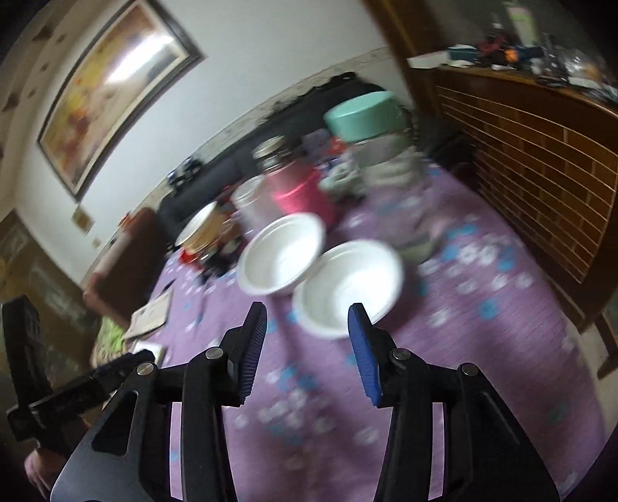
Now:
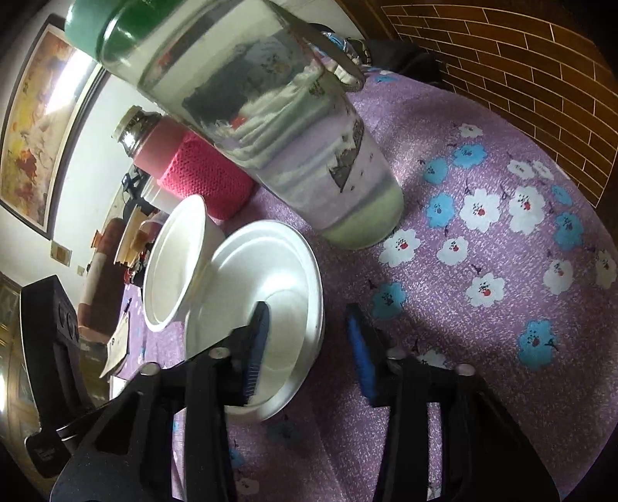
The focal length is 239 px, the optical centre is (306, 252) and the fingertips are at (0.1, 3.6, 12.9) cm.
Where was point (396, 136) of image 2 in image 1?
[435, 212]
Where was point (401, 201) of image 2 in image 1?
[431, 247]
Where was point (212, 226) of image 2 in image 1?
[325, 235]
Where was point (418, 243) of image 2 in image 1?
[435, 267]
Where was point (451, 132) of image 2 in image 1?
[464, 216]
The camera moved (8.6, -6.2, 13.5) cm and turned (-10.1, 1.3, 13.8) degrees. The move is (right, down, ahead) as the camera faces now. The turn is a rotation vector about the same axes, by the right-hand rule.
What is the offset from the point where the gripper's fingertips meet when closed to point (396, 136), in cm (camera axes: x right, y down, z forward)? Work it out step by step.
Same point in image 1: (435, 212)
Lens distortion: too large to triangulate
Depth ~ 16.1 cm
Right of the camera ~ 7.0 cm
Down from the camera ~ -9.1 cm
From the fingertips = (right, down, depth) - fingertips = (7.0, -9.1, 16.1) - (0.1, 3.6, 12.9) = (6.9, -12.7, 3.2) cm
Between the fingers? no
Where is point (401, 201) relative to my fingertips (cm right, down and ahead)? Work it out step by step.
Same point in image 1: (431, 247)
Lens distortion: too large to triangulate
Depth ~ 13.4 cm
Right of the camera ~ 5.8 cm
Down from the camera ~ -3.1 cm
From the fingertips = (right, down, depth) - fingertips = (5.8, -3.1, 13.4) - (0.1, 3.6, 12.9) = (5.7, -6.7, 0.5) cm
Between the fingers? no
